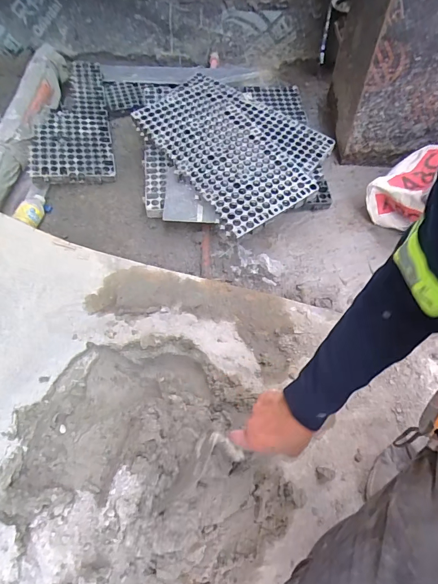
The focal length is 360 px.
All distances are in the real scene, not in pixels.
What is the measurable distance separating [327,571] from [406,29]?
1.012 m

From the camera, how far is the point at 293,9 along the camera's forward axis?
1.221 meters

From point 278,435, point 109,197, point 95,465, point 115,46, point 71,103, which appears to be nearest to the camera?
point 278,435

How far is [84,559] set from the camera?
58.5 centimetres

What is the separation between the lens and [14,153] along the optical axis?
1011mm

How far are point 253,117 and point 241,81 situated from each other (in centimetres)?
23.6

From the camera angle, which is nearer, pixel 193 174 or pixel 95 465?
pixel 95 465

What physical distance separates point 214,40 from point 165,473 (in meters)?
1.406

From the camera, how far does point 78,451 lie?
0.657m

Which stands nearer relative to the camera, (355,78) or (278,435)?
(278,435)

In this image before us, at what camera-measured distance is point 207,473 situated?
535mm

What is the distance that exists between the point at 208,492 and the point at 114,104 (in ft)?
3.972

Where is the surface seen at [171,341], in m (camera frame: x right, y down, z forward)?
(-0.096, 0.100, 0.735)

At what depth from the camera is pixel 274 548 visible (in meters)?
0.594

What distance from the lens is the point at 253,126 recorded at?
3.451ft

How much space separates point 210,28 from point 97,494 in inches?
57.40

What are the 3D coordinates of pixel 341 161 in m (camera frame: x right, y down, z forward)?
(0.375, -0.399, 1.106)

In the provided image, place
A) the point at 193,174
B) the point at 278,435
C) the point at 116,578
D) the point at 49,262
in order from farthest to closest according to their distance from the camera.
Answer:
the point at 193,174 > the point at 49,262 > the point at 116,578 > the point at 278,435

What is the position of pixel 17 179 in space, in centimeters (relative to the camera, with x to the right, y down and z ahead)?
(-57.0, -31.9, 102.6)

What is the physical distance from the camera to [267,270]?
90.3 centimetres

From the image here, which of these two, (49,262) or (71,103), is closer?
(49,262)

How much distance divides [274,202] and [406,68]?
44.0 centimetres

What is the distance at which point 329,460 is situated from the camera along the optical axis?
66.4cm
